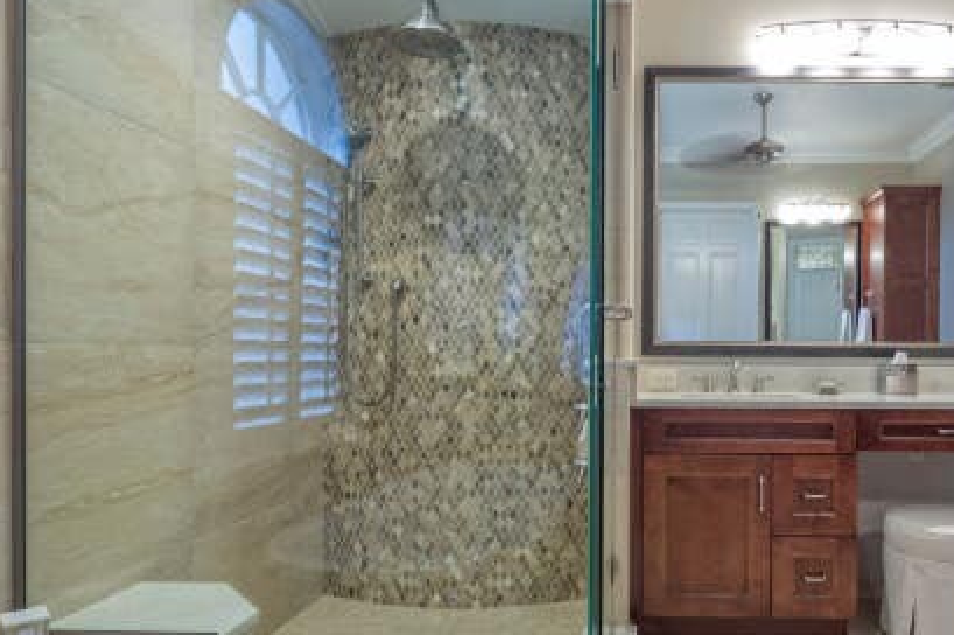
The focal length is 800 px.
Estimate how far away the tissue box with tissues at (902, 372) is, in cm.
293.6
